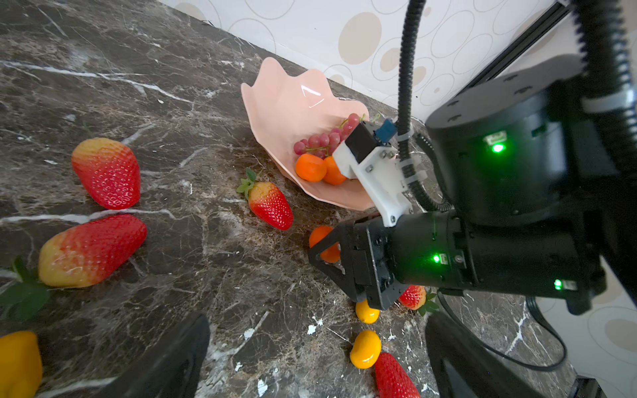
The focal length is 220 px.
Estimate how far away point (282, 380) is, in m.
0.194
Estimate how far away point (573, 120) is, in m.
0.095
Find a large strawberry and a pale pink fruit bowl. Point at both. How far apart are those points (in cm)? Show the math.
Large strawberry: at (266, 199), depth ~ 24.2 cm
Pale pink fruit bowl: at (293, 106), depth ~ 36.2 cm
Difference across the image ~ 14.1 cm
Depth difference = 36.2 - 24.2 = 12.0 cm
Total distance = sqrt(difference across the image**2 + depth difference**2) = sqrt(14.1**2 + 12.0**2) = 18.5 cm
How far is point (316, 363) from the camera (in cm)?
21.4
